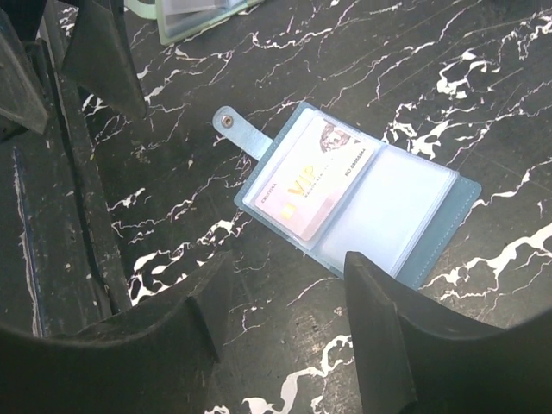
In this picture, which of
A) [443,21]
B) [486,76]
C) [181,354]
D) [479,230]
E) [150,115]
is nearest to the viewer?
[181,354]

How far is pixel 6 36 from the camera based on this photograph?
192 millimetres

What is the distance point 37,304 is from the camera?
366 millimetres

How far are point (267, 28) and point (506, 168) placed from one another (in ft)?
0.808

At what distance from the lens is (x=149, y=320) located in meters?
0.083

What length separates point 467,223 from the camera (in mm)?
252

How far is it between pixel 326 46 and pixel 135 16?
23.8 centimetres

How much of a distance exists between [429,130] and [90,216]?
0.325 meters

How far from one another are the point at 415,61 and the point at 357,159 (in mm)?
98

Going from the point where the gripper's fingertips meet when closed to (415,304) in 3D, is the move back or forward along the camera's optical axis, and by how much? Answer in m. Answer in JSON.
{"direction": "back", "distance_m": 0.063}

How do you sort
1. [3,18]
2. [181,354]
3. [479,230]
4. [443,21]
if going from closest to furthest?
[181,354], [3,18], [479,230], [443,21]

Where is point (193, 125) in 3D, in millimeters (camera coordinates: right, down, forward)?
(-78, -77, 359)

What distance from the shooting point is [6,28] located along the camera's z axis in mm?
192

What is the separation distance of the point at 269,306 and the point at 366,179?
0.120m

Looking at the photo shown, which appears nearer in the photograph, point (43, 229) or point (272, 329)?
point (272, 329)

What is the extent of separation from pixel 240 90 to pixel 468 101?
196 mm

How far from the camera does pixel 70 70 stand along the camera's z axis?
0.295 meters

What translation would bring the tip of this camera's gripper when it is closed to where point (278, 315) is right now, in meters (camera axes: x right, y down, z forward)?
(-0.003, 0.061, 0.133)

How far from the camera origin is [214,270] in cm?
12.2

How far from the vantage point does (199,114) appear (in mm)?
360

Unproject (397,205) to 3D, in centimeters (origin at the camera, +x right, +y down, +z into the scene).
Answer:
(8.2, -0.1, 25.0)

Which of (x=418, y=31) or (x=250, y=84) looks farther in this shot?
(x=250, y=84)

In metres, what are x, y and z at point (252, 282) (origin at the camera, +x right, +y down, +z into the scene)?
(-0.018, 0.060, 0.296)

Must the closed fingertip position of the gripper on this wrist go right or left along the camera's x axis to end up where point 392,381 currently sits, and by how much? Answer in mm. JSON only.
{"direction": "right", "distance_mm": 19}

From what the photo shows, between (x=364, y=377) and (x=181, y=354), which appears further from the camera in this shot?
(x=364, y=377)

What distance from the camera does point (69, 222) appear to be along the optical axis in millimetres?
386

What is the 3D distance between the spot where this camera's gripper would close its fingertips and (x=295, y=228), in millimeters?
132
